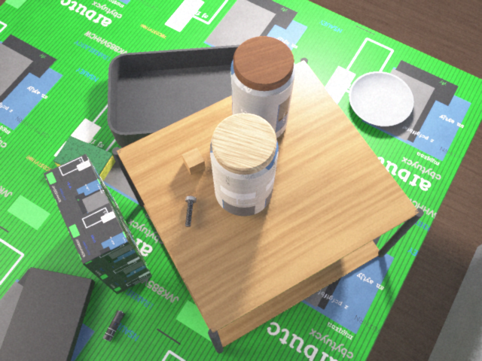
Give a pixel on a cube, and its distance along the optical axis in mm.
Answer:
(193, 161), 712 mm

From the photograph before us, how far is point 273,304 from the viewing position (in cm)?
86.2

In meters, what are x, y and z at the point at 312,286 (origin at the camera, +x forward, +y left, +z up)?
(0.875, -0.124, -0.182)

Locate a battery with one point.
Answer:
[114,326]

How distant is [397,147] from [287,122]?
331mm

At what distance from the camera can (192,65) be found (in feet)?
3.461

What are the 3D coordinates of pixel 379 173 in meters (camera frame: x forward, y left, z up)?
(0.731, -0.200, 0.010)

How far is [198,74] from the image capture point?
1.056 metres

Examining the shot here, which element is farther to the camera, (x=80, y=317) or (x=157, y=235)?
(x=157, y=235)

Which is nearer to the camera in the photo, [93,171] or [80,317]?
[93,171]

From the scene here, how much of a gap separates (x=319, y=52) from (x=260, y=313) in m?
0.562

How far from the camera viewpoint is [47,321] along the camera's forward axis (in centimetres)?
83.6

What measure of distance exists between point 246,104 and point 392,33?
1.543 meters

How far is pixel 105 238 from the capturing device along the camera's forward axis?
0.701 meters

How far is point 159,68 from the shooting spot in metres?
1.056

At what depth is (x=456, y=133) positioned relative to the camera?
1.002 meters

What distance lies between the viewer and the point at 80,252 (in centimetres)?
69.3

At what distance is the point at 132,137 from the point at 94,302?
0.303 metres

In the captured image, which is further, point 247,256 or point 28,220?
point 28,220
